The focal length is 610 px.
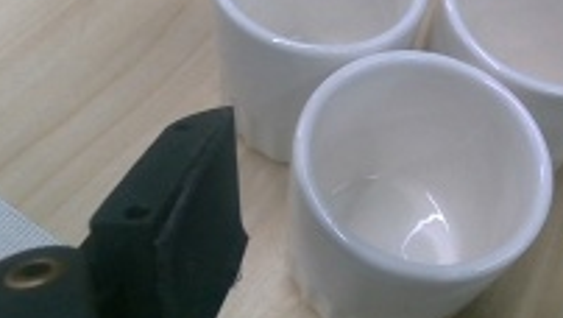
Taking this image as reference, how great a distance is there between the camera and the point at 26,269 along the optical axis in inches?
2.82

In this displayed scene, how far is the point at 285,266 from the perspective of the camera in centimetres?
20.1

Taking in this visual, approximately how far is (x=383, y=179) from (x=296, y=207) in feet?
0.227

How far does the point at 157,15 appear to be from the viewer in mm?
250

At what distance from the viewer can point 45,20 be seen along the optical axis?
9.65 inches

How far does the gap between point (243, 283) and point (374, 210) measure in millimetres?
50

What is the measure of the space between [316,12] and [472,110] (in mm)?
75

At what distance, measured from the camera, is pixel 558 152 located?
0.611 feet

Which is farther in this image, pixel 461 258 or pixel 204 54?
pixel 204 54

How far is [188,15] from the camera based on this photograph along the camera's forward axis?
0.251 metres

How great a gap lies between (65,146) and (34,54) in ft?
0.143

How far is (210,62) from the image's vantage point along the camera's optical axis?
23.9 centimetres

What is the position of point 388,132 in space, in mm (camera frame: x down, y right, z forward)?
(-8, 32, 178)

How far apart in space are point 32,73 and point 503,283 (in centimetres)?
18.5

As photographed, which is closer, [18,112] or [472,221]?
[472,221]

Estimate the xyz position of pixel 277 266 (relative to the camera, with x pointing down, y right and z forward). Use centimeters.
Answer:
(3.4, -0.1, 20.1)

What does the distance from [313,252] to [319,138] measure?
29 mm

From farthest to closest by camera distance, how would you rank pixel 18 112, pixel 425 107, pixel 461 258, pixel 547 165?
1. pixel 18 112
2. pixel 461 258
3. pixel 425 107
4. pixel 547 165

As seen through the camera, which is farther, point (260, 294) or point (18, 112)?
point (18, 112)

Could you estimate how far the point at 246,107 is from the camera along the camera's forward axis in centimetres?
19.6

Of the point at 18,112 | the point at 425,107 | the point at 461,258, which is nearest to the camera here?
the point at 425,107

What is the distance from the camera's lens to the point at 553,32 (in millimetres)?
197

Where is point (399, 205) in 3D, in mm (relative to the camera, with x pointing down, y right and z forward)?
(16, 42, 209)
